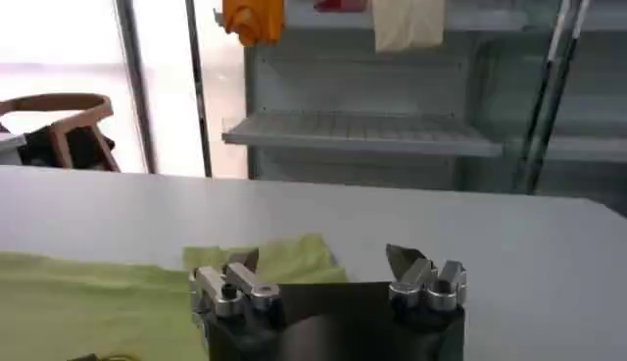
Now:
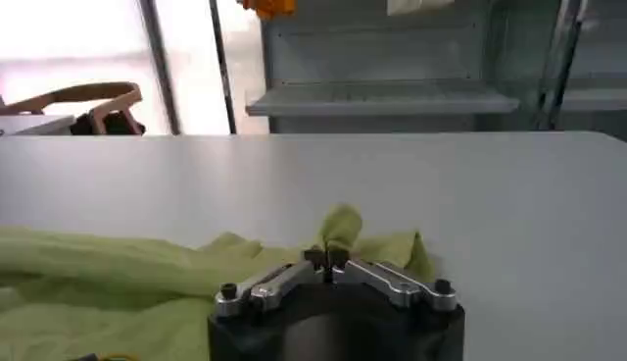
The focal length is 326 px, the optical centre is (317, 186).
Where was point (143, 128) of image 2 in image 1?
[112, 144]
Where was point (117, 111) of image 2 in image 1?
[82, 126]
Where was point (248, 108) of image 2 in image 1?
[225, 135]
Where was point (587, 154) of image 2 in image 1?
[592, 231]
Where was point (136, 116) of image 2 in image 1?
[105, 131]
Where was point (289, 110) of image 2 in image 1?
[269, 141]
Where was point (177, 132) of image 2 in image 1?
[150, 151]
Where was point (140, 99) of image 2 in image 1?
[110, 114]
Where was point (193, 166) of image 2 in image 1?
[147, 222]
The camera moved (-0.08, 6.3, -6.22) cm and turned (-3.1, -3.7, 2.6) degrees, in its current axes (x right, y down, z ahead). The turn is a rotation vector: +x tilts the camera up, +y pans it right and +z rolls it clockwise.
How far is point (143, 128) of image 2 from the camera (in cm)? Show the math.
In image 1: (112, 144)
Lens distortion: small
Corrected for the turn = (112, 144) rotated by (3.1, 3.7, -2.6) degrees = (137, 136)
Parallax in y = 136 − 128 = 8 px, too small to triangulate
Depth by eye ≈ 181.1 cm
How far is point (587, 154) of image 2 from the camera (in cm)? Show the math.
In image 1: (592, 231)
Lens distortion: small
Corrected for the turn = (592, 231) rotated by (3.1, 3.7, -2.6) degrees = (630, 202)
Parallax in y = 202 − 154 = 48 px
Pixels from centre = 202 − 186 = 16 px
Depth = (focal length × move down − pixels from centre × move ahead) ÷ parallax = (326 × 6.3 − 16 × (-6.22)) ÷ 48 = (2053.8 − (-99.52)) ÷ 48 = 2153.32 ÷ 48 = 44.9 cm
